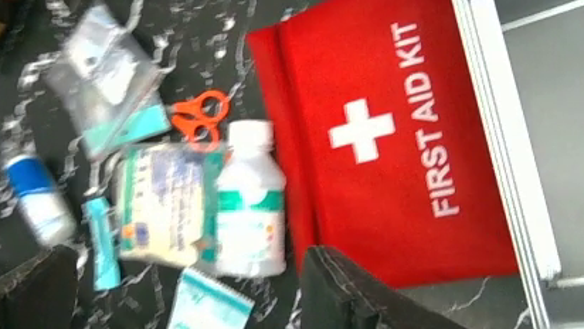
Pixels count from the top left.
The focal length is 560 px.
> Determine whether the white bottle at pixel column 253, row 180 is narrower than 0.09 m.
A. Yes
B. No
A
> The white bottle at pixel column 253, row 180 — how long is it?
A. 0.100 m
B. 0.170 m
A
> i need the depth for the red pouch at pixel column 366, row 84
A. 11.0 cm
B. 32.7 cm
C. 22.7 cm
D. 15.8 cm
B
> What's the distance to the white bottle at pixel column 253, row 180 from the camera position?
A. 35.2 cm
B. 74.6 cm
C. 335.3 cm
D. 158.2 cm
A
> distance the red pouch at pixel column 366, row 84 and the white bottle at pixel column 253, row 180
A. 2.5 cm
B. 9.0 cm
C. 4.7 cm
B
